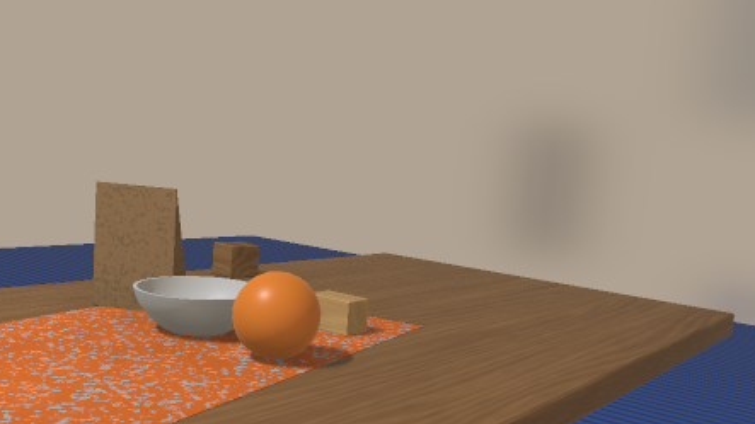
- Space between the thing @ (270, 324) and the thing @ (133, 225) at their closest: 131mm
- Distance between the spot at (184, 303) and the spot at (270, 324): 91mm
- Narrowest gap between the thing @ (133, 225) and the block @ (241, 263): 176mm
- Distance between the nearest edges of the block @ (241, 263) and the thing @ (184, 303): 212mm
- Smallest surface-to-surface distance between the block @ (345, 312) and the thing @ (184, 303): 44mm
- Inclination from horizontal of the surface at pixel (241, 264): 90 deg
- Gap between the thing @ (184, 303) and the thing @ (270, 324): 17mm
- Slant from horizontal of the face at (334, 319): 90 deg
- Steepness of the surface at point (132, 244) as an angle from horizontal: 90 deg
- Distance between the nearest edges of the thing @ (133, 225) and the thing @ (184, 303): 6mm
